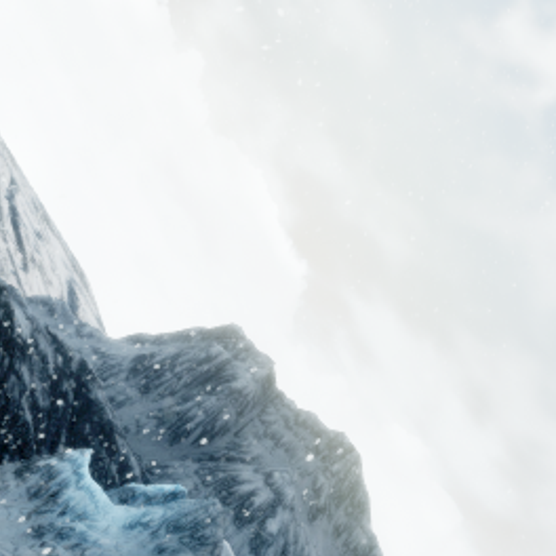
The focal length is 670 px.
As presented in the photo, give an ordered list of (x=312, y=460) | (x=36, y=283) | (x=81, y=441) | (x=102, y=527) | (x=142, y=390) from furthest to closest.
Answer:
(x=36, y=283) → (x=312, y=460) → (x=142, y=390) → (x=81, y=441) → (x=102, y=527)

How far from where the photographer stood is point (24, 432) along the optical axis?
20977mm

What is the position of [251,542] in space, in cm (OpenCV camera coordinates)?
(-115, 1025, 3025)

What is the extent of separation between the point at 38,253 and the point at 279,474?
1175 inches

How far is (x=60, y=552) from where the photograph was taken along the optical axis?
13.3m

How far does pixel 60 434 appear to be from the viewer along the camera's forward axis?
24370mm

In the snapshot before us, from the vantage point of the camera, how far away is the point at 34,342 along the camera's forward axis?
79.8 ft

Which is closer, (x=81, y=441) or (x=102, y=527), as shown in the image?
(x=102, y=527)

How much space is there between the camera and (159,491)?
17173mm

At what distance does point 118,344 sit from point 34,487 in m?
25.7

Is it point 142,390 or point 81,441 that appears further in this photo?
point 142,390

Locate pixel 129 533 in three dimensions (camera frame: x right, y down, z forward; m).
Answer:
(-2.98, 4.84, 14.62)

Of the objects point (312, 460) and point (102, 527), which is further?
point (312, 460)

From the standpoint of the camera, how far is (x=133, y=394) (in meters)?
35.5

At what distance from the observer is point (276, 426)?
38.7m

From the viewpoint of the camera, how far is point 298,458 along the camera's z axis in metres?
38.1

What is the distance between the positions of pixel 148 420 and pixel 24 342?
528 inches

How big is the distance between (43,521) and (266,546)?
18282 millimetres

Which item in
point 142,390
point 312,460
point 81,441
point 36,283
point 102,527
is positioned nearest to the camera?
point 102,527

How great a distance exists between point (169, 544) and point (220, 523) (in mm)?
1120

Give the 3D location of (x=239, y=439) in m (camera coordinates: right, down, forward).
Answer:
(-2.07, 7.73, 36.89)

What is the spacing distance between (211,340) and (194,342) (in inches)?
40.7

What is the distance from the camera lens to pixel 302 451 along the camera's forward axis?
1513 inches
